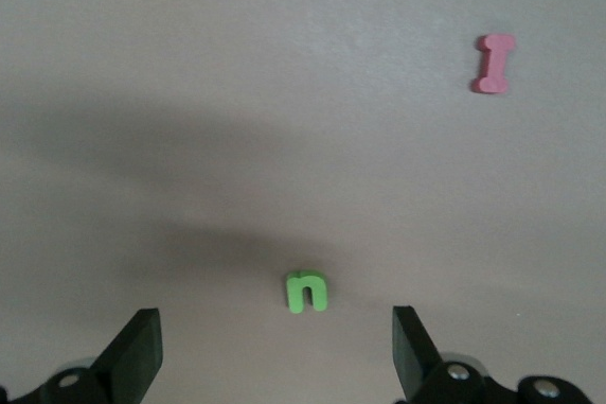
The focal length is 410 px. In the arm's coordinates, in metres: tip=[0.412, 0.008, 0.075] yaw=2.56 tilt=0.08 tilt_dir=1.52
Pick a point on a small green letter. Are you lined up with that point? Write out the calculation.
Small green letter: at (313, 280)
Where the gripper would land: (278, 241)
Error right in the image ≈ 0.020 m
Error up in the image ≈ -0.023 m
Image right, in the arm's axes = (cos(yaw), sin(yaw)) = (cos(2.56), sin(2.56)) = (-0.836, 0.549)
Image up, in the arm's axes = (-sin(yaw), cos(yaw)) = (-0.549, -0.836)
Move = error right × image right + error up × image up = 0.020 × (-0.836, 0.549) + (-0.023) × (-0.549, -0.836) = (-0.004, 0.030) m
New position = tip + move = (0.412, 0.008) + (-0.004, 0.030) = (0.408, 0.038) m
Length of the move = √((-0.004)² + 0.030²) = 0.030 m
Lined up (within 0.02 m)? 0.030 ≥ 0.02, so no
